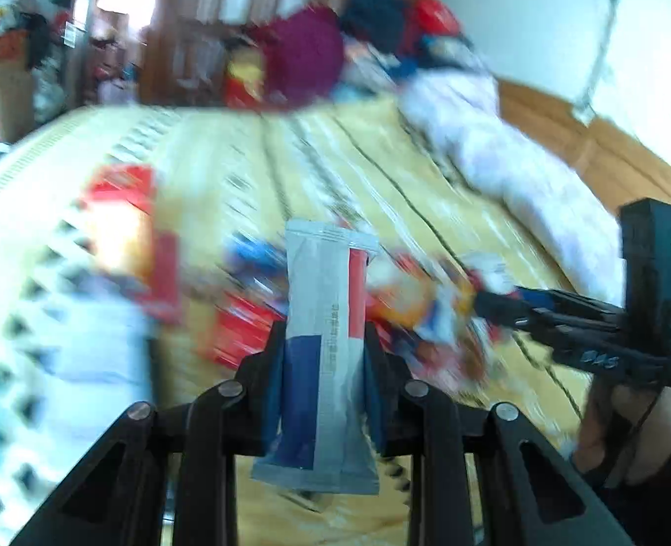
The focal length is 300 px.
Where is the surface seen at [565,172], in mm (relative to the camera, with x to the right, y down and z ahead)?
(702, -290, 681)

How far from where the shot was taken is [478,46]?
4.092 ft

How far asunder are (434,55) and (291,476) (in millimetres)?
1834

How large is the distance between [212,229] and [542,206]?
0.75m

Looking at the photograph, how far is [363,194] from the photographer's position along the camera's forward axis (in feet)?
2.38

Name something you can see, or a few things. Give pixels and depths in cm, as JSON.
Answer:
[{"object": "yellow bedspread", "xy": [359, 162], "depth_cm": 89.0}]

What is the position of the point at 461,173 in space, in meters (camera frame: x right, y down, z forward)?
(0.419, -0.321, 0.898)

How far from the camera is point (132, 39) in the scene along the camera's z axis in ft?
8.05

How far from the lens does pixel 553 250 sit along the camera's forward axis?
1.912ft

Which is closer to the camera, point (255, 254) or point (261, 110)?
point (255, 254)

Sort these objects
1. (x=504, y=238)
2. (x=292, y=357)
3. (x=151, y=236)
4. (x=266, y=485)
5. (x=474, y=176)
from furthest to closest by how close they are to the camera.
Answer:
(x=474, y=176), (x=504, y=238), (x=151, y=236), (x=266, y=485), (x=292, y=357)

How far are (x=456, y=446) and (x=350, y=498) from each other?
0.792ft

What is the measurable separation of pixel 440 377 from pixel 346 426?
0.31 m

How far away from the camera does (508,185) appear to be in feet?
2.42

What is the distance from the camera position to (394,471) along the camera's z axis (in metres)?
0.25

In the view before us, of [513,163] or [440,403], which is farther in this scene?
[513,163]

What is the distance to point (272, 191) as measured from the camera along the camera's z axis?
2.038ft

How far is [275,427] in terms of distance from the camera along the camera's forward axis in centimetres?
7.5
